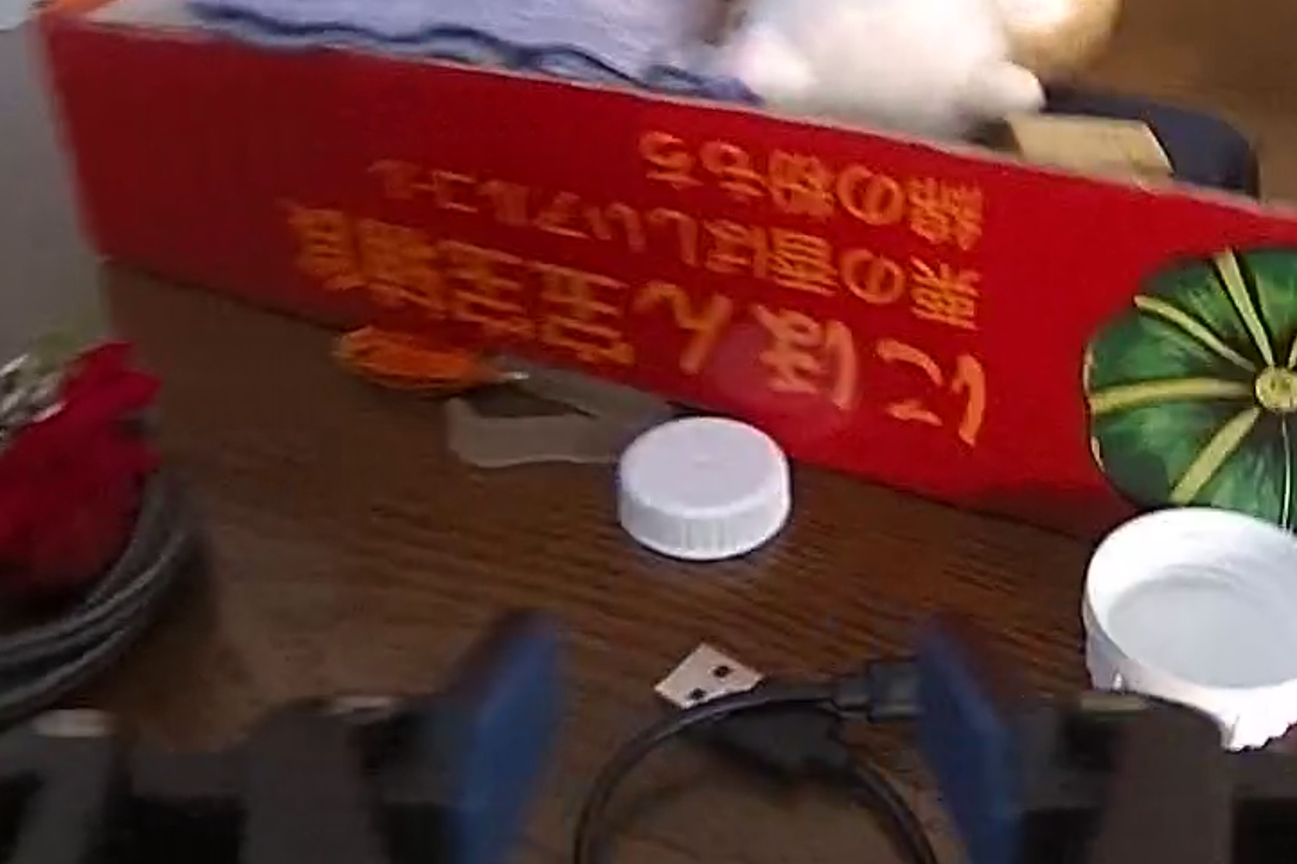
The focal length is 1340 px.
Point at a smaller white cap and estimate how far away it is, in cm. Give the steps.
Location: (703, 489)
Opposite edges: (617, 490), (793, 490)
Size in pixels = 793 - 617 = 176 px
Real size ≈ 3.0 cm
Depth = focal length × real size / size in pixels = 1340 × 3.0 / 176 = 22.8 cm
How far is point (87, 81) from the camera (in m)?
0.289
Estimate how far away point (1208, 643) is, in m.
0.185
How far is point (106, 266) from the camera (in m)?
0.327
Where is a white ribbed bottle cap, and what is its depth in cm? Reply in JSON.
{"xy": [1213, 617], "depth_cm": 18.9}
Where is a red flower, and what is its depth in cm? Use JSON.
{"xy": [17, 557], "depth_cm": 19.6}
